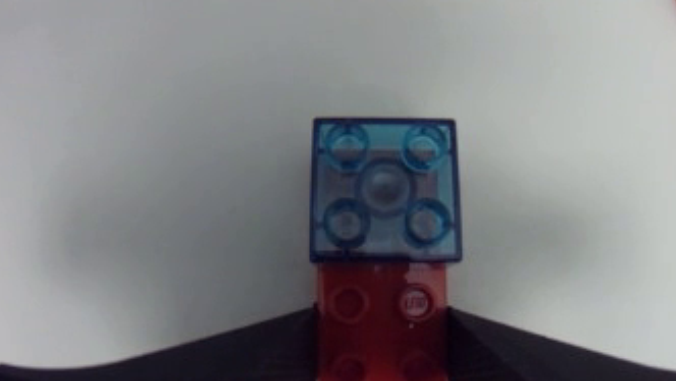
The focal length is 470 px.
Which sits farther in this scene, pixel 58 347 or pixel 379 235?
pixel 58 347

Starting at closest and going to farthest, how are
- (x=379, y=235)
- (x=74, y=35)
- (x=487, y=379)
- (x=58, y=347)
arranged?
(x=487, y=379)
(x=379, y=235)
(x=58, y=347)
(x=74, y=35)

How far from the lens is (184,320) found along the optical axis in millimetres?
119

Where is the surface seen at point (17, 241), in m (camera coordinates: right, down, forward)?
(-0.108, 0.016, 0.128)

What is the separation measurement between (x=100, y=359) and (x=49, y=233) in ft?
0.14

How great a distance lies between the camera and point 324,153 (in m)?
0.10

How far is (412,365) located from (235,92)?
3.57 inches

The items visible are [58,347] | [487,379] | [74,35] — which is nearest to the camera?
[487,379]

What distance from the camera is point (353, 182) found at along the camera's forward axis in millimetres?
103

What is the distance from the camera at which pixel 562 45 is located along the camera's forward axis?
132 mm

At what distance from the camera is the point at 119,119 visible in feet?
0.44

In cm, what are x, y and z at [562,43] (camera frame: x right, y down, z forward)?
(7.2, -4.8, 13.2)

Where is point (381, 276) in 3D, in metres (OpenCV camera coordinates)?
(0.010, 0.020, 0.109)

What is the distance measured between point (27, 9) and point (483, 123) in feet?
0.60

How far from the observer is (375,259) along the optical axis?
0.10 meters

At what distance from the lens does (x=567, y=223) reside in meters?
0.12

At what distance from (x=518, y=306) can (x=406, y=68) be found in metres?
0.07

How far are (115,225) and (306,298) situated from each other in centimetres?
6.1

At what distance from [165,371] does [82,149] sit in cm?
10.4

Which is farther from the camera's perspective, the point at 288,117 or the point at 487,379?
the point at 288,117

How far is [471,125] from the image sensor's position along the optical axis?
0.418 ft

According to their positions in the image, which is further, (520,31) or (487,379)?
(520,31)

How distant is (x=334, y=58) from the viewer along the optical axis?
0.14m
